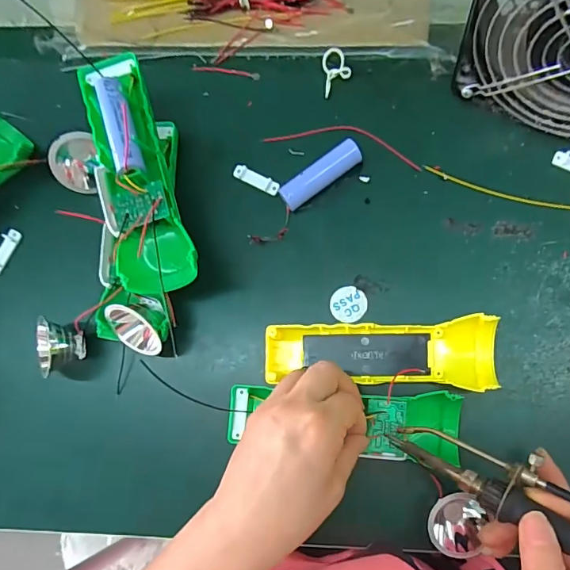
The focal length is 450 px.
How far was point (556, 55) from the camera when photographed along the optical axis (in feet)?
0.91

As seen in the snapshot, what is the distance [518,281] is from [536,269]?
0.02m

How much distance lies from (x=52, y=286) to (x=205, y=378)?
15.7cm

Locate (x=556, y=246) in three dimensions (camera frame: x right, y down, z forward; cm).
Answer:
(20.4, -2.8, 31.9)

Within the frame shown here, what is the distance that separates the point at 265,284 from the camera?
35.8 centimetres

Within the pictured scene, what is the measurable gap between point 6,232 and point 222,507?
11.86 inches

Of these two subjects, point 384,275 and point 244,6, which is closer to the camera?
point 384,275

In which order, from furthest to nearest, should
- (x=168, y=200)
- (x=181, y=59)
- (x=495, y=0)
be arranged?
(x=181, y=59), (x=168, y=200), (x=495, y=0)

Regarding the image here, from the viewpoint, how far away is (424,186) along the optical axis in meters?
0.35

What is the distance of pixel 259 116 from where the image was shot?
38.8 centimetres

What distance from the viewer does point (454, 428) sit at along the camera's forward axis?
297 mm

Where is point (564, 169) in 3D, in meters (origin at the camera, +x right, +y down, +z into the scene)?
(0.210, -0.084, 0.330)

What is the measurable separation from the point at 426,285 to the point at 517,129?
0.14 metres

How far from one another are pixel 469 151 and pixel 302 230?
0.462 feet

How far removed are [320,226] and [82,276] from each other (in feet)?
0.69

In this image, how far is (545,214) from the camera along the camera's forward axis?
0.33m

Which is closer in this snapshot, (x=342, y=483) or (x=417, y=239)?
(x=342, y=483)

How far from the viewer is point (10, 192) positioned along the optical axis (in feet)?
1.35

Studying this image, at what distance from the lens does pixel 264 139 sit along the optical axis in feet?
1.26

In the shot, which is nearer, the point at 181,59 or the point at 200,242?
the point at 200,242

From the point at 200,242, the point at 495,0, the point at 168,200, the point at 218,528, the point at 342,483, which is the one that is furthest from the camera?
the point at 200,242

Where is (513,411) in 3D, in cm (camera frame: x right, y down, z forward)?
(16.7, 9.3, 29.6)

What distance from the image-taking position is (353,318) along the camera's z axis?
33.5 cm
